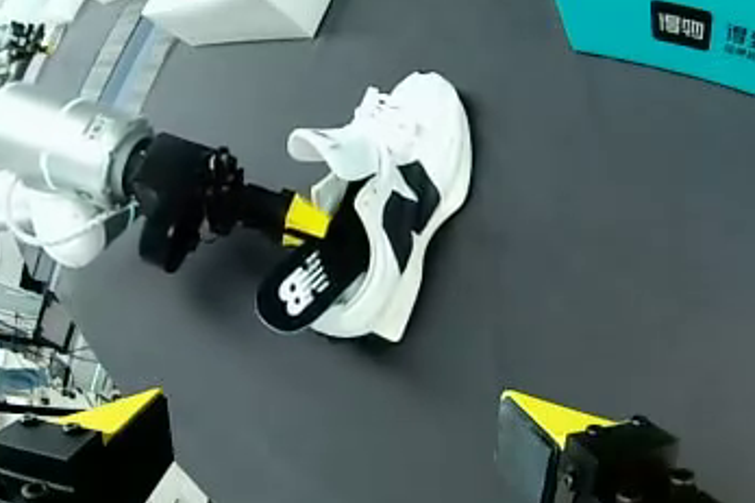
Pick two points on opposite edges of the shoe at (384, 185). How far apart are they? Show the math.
Real span: about 24.6 cm
Edges: (372, 89), (404, 331)
Span in the image = sqrt((404 - 372)^2 + (331 - 89)^2) = 244 px
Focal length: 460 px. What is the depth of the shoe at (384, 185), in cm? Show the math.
Distance = focal length * real span / span in the image = 460 * 24.6 / 244 = 46.4 cm
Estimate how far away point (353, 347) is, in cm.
48.4
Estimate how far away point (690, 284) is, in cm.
30.2
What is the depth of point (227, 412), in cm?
56.7
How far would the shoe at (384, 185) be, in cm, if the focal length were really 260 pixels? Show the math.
Distance = focal length * real span / span in the image = 260 * 24.6 / 244 = 26.2 cm
